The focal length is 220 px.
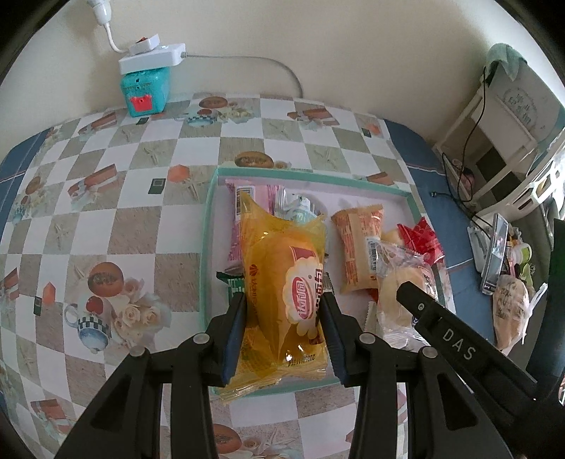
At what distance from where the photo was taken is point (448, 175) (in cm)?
43.2

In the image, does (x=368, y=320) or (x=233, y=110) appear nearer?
(x=368, y=320)

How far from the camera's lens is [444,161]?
463 millimetres

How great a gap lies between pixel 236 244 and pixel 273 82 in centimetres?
35.9

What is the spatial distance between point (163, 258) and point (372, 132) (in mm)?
445

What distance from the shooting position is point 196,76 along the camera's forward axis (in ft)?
0.991

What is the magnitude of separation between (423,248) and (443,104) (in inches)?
19.88

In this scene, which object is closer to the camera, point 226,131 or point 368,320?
point 368,320

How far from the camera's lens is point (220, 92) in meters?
0.348

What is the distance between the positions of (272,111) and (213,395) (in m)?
0.430

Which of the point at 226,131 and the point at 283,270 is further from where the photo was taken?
the point at 226,131

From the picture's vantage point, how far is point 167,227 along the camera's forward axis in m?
0.221

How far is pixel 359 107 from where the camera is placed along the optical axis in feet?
1.389

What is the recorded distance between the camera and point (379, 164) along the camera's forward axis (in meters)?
0.350

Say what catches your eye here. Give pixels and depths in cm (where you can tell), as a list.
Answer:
- tray (208, 198): 21.6 cm
- tablecloth (134, 219): 21.5 cm
- yellow cake (283, 279): 9.6 cm
- pink pack (235, 230)

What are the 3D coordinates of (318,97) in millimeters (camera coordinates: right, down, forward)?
(81, -320, 396)

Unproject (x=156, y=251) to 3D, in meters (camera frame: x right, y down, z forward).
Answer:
(-0.135, 0.010, 0.208)

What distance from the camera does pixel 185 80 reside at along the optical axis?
304 millimetres
